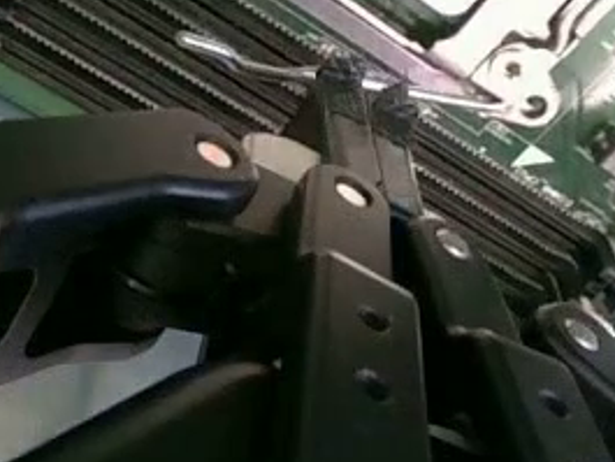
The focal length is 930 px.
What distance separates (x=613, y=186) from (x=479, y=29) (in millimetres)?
53

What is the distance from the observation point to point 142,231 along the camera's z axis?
10.5 cm

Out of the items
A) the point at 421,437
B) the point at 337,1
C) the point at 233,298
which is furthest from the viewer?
the point at 337,1

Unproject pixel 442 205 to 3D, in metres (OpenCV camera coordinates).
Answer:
(0.029, -0.006, 0.201)

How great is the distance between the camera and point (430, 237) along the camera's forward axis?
0.12 metres

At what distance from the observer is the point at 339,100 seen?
14.9cm

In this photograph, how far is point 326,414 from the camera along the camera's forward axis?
77 mm

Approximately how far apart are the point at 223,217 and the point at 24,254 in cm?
2.7

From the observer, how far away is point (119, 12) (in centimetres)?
17.4

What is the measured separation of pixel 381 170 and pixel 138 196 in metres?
0.05

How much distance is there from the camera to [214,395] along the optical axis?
0.271ft

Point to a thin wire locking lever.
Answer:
(214, 47)

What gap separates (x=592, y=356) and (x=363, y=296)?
0.04 metres

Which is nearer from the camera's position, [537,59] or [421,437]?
[421,437]

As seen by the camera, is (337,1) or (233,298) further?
(337,1)

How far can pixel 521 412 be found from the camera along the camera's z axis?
90 mm

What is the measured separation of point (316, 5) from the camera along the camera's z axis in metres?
0.17

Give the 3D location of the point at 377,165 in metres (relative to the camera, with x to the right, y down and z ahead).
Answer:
(0.010, -0.010, 0.135)
